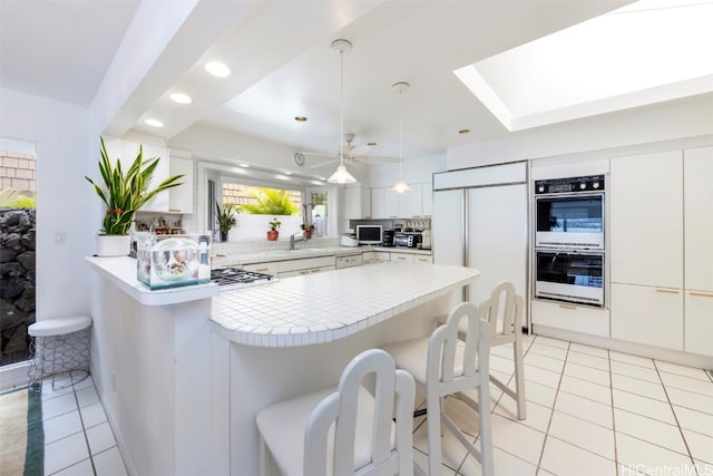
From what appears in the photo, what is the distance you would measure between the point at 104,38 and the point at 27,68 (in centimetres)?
82

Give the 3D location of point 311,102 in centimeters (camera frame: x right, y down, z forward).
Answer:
(-41, -123, 261)

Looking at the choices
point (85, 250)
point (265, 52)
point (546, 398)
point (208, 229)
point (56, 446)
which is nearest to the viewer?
point (265, 52)

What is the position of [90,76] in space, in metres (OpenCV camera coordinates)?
(-1.98, -1.20, 2.15)

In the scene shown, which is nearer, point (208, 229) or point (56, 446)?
point (56, 446)

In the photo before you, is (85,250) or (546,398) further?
(85,250)

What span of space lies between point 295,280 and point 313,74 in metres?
1.50

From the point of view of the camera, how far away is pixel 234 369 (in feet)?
3.76

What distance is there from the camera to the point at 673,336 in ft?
8.92

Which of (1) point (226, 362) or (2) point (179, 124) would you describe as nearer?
(1) point (226, 362)

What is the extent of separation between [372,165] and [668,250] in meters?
4.03

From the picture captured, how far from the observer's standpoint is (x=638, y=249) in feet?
9.43

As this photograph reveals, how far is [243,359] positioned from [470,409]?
5.68ft

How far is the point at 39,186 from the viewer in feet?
8.14

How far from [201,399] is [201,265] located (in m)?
0.52

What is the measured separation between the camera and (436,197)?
4238mm

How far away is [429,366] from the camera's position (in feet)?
3.93

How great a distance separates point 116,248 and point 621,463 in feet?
11.3

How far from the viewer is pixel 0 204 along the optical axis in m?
2.46

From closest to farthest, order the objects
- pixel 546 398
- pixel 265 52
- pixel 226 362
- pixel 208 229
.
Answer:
pixel 226 362, pixel 265 52, pixel 546 398, pixel 208 229

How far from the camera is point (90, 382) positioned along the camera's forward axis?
8.21 ft

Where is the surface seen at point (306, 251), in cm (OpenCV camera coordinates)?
(-73, 20, 424)

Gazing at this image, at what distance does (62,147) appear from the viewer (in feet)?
8.43
